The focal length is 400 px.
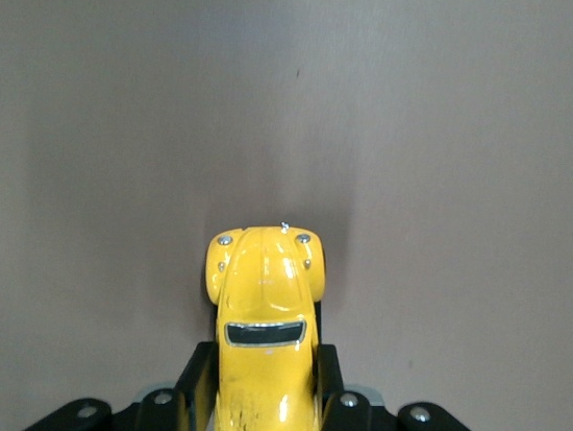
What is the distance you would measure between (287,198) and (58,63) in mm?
109

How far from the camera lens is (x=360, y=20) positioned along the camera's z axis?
0.17m

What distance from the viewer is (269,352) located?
0.14 m

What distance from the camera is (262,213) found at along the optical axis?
0.570 ft

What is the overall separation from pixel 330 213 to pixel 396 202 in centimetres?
3.0

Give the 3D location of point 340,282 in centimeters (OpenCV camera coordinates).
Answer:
(2.4, 2.9, 17.7)

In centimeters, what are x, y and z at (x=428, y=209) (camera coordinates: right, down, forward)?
(6.3, -0.3, 17.8)

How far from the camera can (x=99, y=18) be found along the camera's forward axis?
167 millimetres

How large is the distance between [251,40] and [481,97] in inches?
4.13

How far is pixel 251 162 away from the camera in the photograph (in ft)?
0.57

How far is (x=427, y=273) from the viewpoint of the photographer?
0.587 feet

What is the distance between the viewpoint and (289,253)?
0.484ft

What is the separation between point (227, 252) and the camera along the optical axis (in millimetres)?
153

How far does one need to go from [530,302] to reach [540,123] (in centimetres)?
8.2

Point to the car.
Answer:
[264, 343]
